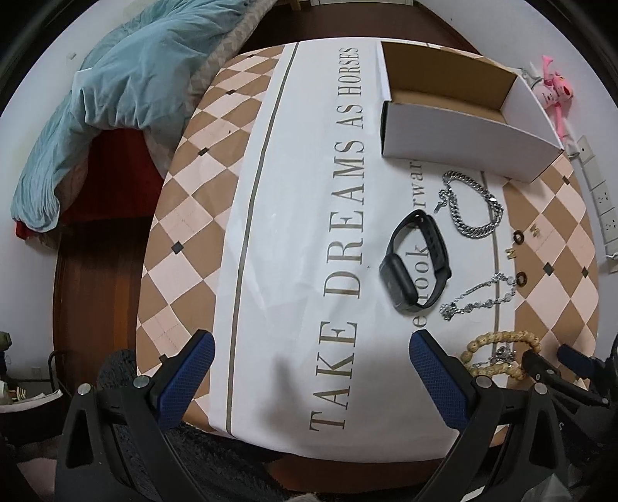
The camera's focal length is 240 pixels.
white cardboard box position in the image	<463, 131>
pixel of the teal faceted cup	not in this picture
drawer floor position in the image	not in view
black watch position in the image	<415, 266>
